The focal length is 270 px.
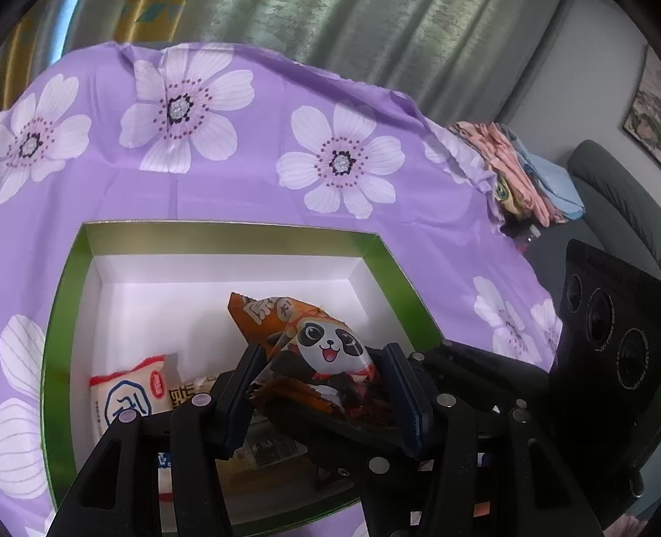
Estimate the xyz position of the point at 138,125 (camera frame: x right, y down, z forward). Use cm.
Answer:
(-28.9, -22.2, 28.3)

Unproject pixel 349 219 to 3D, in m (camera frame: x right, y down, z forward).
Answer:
(0.030, -0.077, 0.411)

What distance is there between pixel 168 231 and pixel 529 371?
252mm

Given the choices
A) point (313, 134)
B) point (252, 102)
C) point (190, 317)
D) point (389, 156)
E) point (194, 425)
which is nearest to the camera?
point (194, 425)

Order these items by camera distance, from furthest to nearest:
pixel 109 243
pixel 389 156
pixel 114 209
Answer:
pixel 389 156 > pixel 114 209 > pixel 109 243

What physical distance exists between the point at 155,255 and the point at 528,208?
0.820 meters

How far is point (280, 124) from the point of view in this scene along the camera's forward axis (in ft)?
1.276

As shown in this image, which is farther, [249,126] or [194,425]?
[249,126]

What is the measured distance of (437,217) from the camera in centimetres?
51.1

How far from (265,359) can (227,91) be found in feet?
1.338

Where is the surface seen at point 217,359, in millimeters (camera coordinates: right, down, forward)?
(-86, 69, 183)

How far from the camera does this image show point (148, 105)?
269mm

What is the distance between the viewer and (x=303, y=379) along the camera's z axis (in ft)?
0.313

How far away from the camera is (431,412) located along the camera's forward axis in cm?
7.0

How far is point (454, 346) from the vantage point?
138 mm

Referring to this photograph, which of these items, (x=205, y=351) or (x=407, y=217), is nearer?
(x=205, y=351)

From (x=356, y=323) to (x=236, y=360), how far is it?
12.7 centimetres

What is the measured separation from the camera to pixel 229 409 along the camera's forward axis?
7.1 cm

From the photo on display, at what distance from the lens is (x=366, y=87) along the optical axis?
0.376 meters

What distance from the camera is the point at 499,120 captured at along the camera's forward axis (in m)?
1.023

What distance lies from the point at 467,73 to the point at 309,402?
1314 mm

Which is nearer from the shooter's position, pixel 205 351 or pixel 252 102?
pixel 205 351

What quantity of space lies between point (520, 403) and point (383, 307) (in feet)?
0.574
